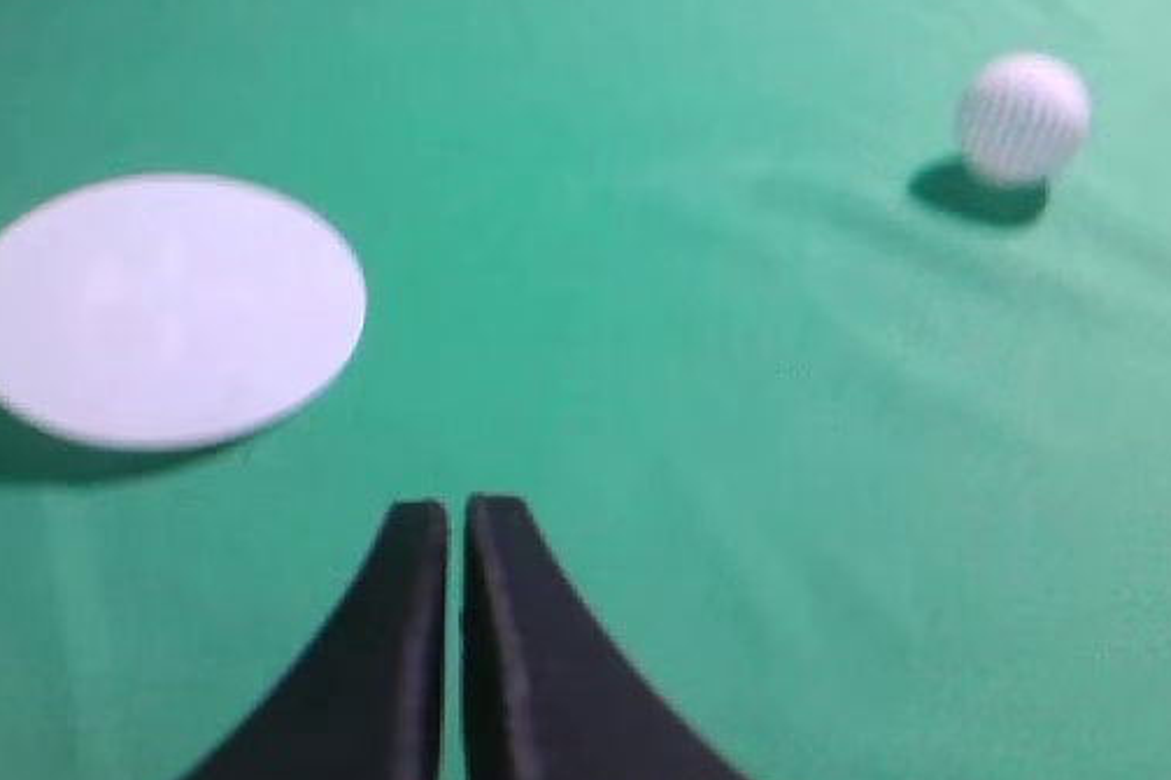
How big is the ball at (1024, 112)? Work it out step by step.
Actual size ≈ 4.1 cm
Edges: (1024, 54), (1024, 185)
Apparent size = 185 − 54 = 131 px
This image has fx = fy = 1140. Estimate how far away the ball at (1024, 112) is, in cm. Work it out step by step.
Distance from the camera = focal length × actual size ÷ apparent size = 1140 × 4.1 ÷ 131 = 35.7 cm
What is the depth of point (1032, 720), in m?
0.240
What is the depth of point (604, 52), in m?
0.469
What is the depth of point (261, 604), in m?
0.269
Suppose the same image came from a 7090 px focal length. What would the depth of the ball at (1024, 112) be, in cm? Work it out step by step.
Distance from the camera = focal length × actual size ÷ apparent size = 7090 × 4.1 ÷ 131 = 221.9 cm
